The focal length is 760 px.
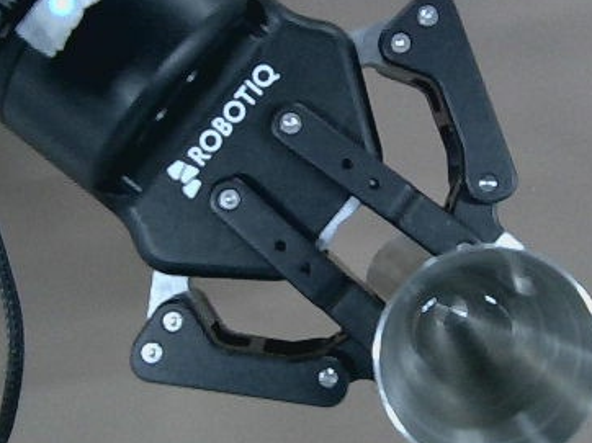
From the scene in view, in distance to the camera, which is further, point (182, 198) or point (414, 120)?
point (414, 120)

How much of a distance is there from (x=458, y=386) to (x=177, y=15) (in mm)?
115

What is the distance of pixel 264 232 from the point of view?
20.3 centimetres

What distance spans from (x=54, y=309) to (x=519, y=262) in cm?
30.2

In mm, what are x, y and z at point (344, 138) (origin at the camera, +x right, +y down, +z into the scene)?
(13, -22, 202)

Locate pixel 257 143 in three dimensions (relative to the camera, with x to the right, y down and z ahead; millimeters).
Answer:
(-10, -21, 207)

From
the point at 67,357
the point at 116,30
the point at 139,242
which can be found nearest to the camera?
the point at 116,30

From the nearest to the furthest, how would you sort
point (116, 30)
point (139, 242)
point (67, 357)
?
point (116, 30)
point (139, 242)
point (67, 357)

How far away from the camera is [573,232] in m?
0.392

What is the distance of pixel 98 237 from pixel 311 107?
0.781 ft

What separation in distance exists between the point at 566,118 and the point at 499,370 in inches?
10.41

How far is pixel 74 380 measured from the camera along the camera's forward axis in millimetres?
395

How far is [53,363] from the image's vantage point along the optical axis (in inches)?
15.67

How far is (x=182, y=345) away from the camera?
0.208 meters

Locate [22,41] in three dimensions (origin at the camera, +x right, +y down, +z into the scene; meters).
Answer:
(-0.066, -0.044, 0.187)

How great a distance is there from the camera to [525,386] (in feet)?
0.568

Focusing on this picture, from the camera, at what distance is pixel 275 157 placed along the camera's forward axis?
8.14 inches

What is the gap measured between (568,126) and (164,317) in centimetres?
28.3

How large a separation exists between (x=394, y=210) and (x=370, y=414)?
20.2cm

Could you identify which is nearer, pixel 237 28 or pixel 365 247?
pixel 237 28

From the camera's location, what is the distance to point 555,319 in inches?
6.57

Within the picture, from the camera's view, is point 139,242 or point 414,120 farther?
point 414,120

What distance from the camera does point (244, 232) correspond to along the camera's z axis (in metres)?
0.204
